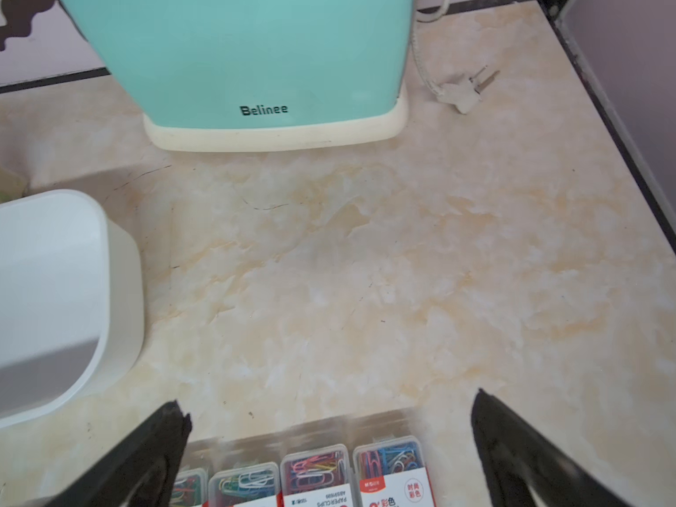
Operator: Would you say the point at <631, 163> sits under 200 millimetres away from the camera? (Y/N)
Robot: N.
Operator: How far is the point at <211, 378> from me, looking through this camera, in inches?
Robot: 10.3 inches.
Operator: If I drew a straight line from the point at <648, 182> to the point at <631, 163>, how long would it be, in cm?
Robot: 2.6 centimetres.
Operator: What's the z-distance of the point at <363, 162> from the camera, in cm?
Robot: 32.5 centimetres.
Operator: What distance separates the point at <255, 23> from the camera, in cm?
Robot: 20.8 centimetres.
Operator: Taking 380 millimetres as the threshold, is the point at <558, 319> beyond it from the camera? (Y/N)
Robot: N.
